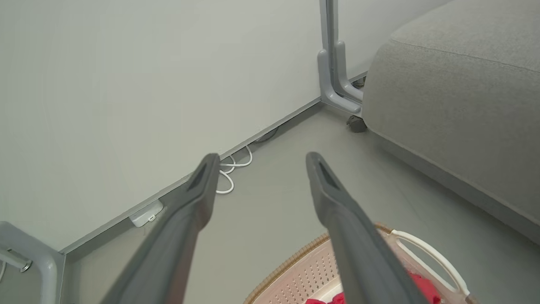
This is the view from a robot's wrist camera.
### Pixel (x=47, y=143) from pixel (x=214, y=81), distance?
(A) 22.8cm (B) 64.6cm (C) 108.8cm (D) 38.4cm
D

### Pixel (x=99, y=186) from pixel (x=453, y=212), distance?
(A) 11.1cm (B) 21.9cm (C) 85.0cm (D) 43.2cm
C

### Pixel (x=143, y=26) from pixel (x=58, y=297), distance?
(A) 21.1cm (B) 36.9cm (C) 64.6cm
C

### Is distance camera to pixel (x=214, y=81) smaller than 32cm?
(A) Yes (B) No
B

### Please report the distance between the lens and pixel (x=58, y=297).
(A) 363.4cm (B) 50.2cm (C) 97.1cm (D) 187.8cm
B

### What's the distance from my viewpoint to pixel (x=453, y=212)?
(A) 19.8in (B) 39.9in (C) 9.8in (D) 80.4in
A

